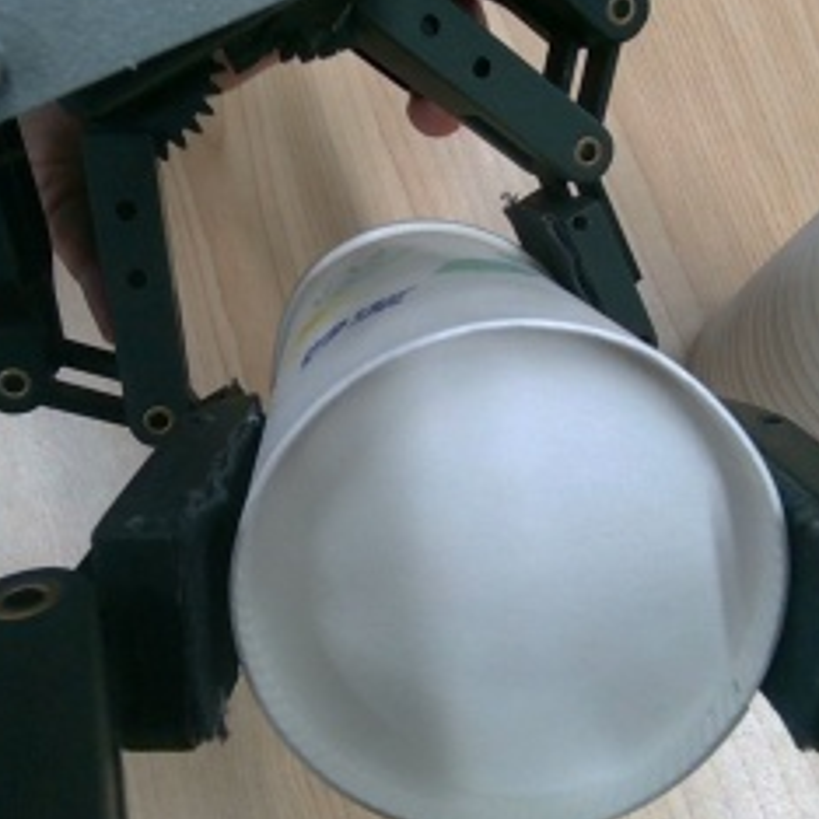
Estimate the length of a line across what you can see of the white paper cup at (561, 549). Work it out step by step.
Physical size ~ 5.3 cm
Endpoints: (253, 486), (780, 595)
Apparent size = sqrt((780 - 253)**2 + (595 - 486)**2) = 538 px
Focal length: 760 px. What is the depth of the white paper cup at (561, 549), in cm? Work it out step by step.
Distance from the camera = focal length * physical size / apparent size = 760 * 5.3 / 538 = 7.5 cm
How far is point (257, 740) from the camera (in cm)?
21.0
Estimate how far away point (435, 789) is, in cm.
7.8
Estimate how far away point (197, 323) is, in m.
0.241
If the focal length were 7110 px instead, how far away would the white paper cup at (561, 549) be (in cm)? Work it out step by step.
Distance from the camera = focal length * physical size / apparent size = 7110 * 5.3 / 538 = 70.0 cm
